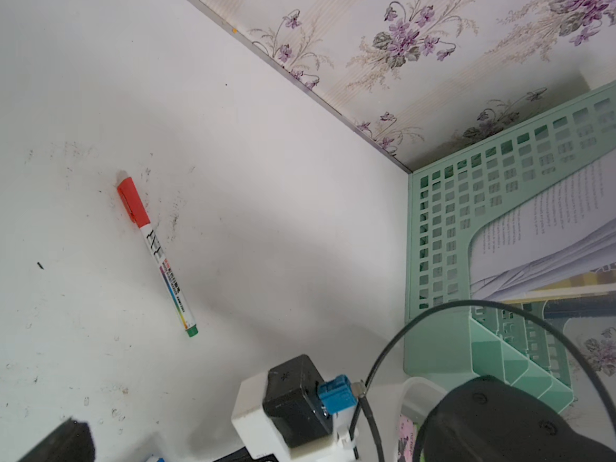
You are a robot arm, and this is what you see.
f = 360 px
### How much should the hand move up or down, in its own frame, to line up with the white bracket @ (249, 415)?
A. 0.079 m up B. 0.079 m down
B. 0.079 m down

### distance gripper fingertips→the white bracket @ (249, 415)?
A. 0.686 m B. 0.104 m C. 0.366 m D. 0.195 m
B. 0.104 m

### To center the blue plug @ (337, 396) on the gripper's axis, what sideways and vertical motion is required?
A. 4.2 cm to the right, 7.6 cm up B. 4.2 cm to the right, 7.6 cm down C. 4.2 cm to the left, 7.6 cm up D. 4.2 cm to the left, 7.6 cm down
B. 4.2 cm to the right, 7.6 cm down

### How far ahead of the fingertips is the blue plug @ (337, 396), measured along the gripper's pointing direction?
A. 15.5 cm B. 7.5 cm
B. 7.5 cm

